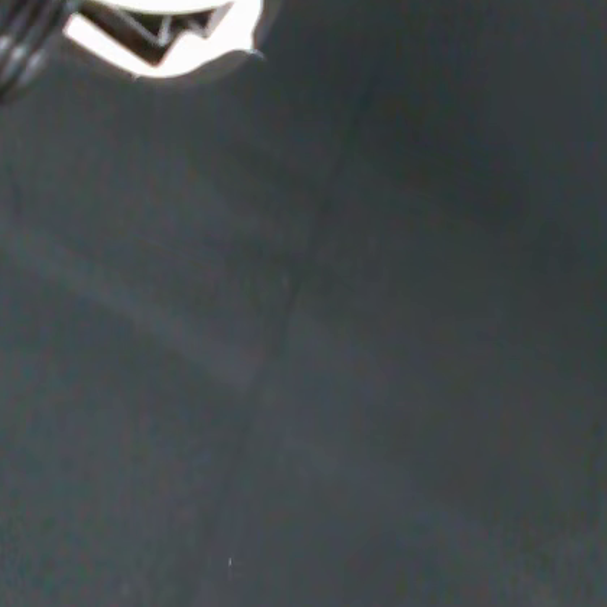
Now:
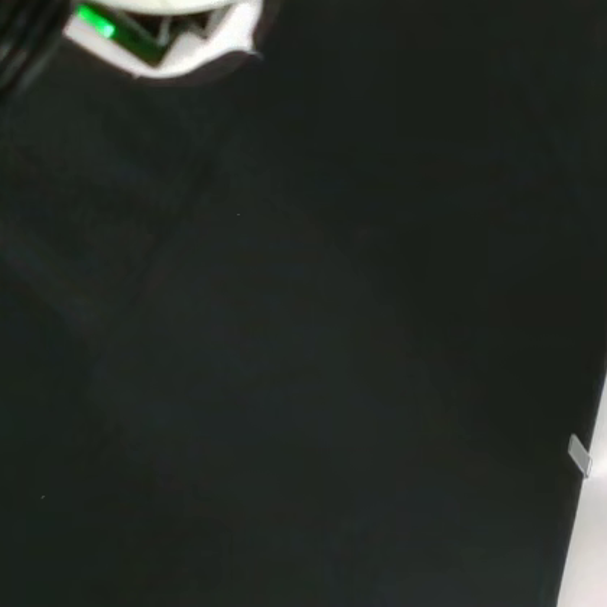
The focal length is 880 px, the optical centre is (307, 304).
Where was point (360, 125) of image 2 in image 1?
[482, 128]
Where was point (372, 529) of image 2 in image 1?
[598, 549]
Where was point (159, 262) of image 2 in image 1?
[297, 308]
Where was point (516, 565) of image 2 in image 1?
out of view
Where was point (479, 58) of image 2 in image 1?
[600, 31]
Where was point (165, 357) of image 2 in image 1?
[324, 402]
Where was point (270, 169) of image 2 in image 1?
[394, 193]
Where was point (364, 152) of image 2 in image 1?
[493, 154]
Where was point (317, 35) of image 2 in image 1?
[414, 51]
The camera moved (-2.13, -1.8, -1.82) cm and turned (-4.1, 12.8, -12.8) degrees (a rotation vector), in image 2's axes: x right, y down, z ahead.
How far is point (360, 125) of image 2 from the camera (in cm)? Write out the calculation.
In image 1: (482, 128)
Lens distortion: small
Without the rotation = (482, 128) rotated by (4.1, -12.8, 12.8) degrees = (327, 88)
Parallax in y = 88 - 125 = -37 px
Pixels from centre = 88 - 304 = -216 px
Depth = (focal length * move down - pixels from centre * move ahead) / parallax = (880 * (-1.8) - (-216) * (-1.82)) / (-37) = (-1584 - 393.12) / (-37) = -1977.12 / (-37) = 53.4 cm
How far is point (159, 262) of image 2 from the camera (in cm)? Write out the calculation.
In image 1: (297, 308)
Lens distortion: small
Without the rotation = (297, 308) rotated by (4.1, -12.8, 12.8) degrees = (104, 220)
Parallax in x = 104 - 159 = -55 px
Pixels from centre = 104 - 307 = -203 px
Depth = (focal length * move right - pixels from centre * move ahead) / parallax = (880 * (-2.13) - (-203) * (-1.82)) / (-55) = (-1874.4 - 369.46) / (-55) = -2243.86 / (-55) = 40.8 cm
